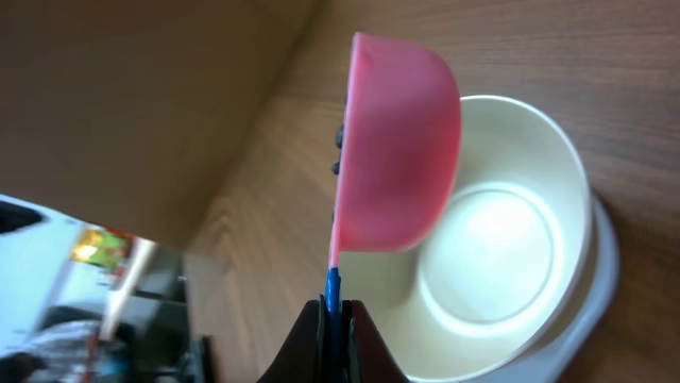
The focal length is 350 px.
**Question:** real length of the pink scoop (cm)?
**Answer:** approx. 6.1 centimeters

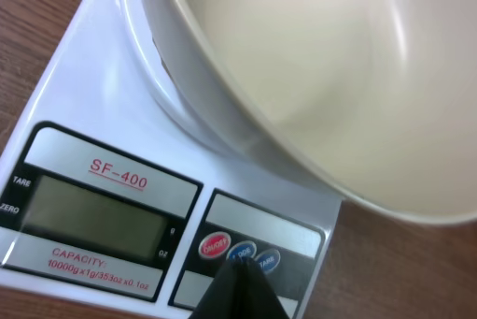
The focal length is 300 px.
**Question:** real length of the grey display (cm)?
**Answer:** approx. 5.0 centimeters

